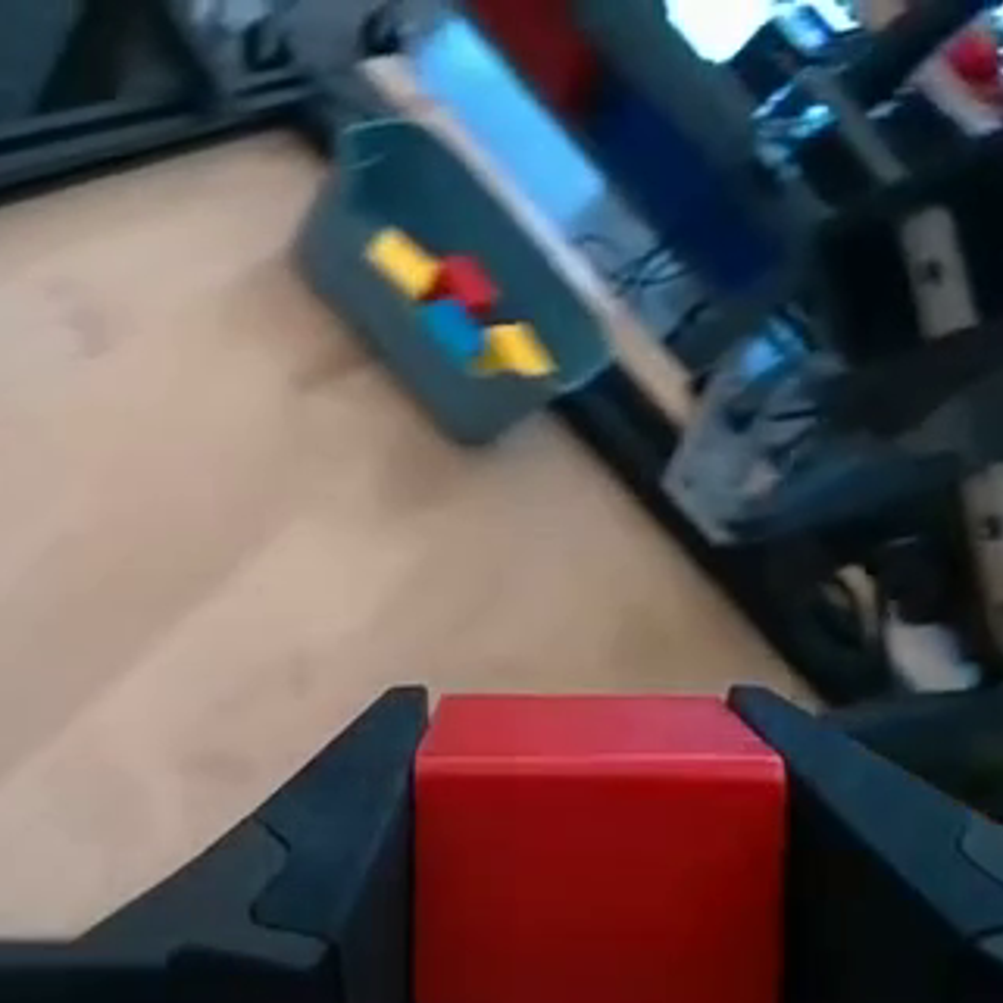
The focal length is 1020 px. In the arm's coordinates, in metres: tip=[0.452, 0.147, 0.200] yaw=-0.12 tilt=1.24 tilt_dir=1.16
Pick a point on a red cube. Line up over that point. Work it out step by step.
Red cube: at (598, 895)
Where the gripper would land: below the picture
Offset right in the picture ≈ -0.010 m
Offset up in the picture ≈ -0.025 m, ignoring height (the point only appears above the landing spot because of the viewpoint)
Picture right, in the arm's axes = (cos(yaw), sin(yaw)) = (cos(-0.12), sin(-0.12)) = (0.993, -0.120)
Picture up, in the arm's axes = (-sin(yaw), cos(yaw)) = (0.120, 0.993)
Move = offset right × picture right + offset up × picture up = -0.010 × (0.993, -0.120) + (-0.025) × (0.120, 0.993) = (-0.013, -0.024) m
Goal = tip + move = (0.452, 0.147) + (-0.013, -0.024) = (0.439, 0.123) m
Distance to move = √((-0.013)² + (-0.024)²) = 0.027 m
Lined up already (within 0.02 m)? 0.027 ≥ 0.02, so no
